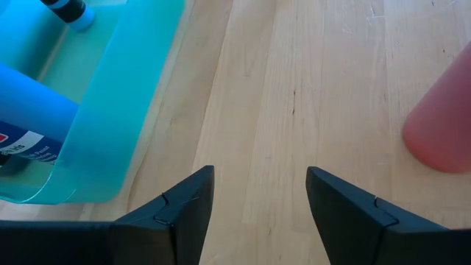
If the jaws kept going straight ahead, would they pass within 5 centimeters of the pink bottle? Yes or no? no
how far forward along the approach axis is the pink bottle relative to the finger tips
(Unit: cm) Just the number. 2.2
